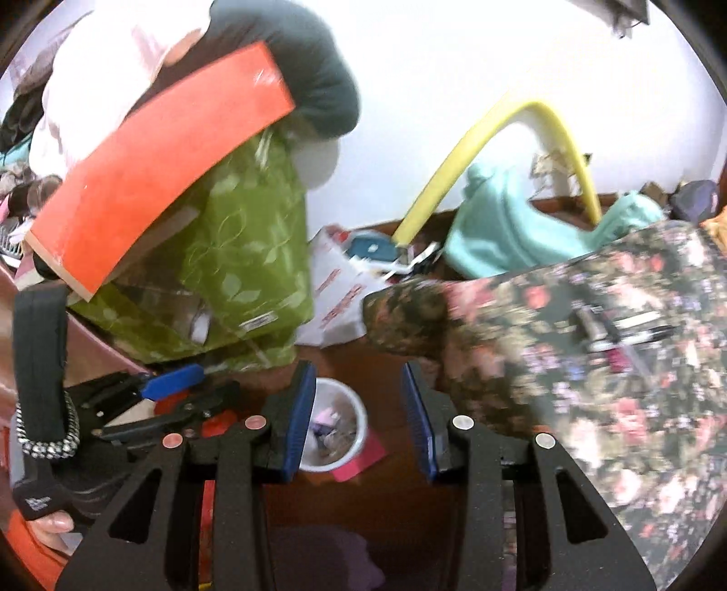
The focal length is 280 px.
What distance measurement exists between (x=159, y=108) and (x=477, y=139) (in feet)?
2.44

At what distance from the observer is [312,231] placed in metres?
0.89

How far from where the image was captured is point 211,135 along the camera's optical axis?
19.1 centimetres

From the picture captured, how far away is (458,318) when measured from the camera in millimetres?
248

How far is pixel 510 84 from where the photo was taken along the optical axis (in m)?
0.51

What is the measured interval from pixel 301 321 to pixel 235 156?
27.0 centimetres

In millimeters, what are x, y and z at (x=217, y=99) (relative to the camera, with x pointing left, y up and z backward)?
(120, 177, -178)

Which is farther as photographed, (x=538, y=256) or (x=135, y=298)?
(x=538, y=256)

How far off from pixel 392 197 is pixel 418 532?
36.55 inches

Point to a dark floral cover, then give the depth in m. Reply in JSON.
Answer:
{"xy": [591, 364], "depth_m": 0.187}

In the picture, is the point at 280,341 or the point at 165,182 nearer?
the point at 165,182

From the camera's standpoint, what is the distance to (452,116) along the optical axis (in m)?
0.60

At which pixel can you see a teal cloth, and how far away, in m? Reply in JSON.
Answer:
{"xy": [509, 227], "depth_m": 0.610}

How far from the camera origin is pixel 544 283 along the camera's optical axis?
23.8cm

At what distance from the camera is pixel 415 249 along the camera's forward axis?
0.89 metres

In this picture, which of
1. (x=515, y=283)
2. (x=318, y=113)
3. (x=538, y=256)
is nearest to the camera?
(x=515, y=283)

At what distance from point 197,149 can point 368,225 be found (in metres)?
0.75

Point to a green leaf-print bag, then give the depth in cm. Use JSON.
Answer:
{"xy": [246, 264], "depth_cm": 33.1}

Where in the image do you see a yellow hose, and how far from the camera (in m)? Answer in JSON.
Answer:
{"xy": [459, 164], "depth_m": 0.686}

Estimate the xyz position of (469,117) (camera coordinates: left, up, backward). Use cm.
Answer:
(-31.6, 50.3, -60.6)

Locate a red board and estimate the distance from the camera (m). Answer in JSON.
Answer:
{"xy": [150, 173], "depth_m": 0.165}

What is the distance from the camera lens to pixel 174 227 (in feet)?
0.83

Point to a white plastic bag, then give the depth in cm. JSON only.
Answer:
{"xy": [336, 291], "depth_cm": 67.0}
